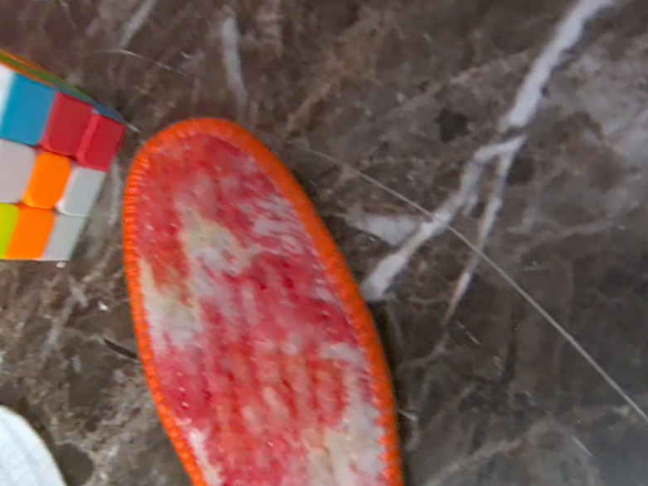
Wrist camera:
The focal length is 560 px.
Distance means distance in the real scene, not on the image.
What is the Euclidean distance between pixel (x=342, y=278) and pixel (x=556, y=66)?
My estimate is 7.3 cm.
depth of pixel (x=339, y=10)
Approximately 17.7 cm.
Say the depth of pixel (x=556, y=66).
16.3 cm from the camera.
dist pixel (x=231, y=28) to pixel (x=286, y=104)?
Roughly 3.2 cm in a straight line.
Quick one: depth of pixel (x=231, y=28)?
18.5 cm or so.
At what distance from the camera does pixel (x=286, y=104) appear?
18.1 cm.
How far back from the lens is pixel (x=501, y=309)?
Estimated at 16.4 cm.
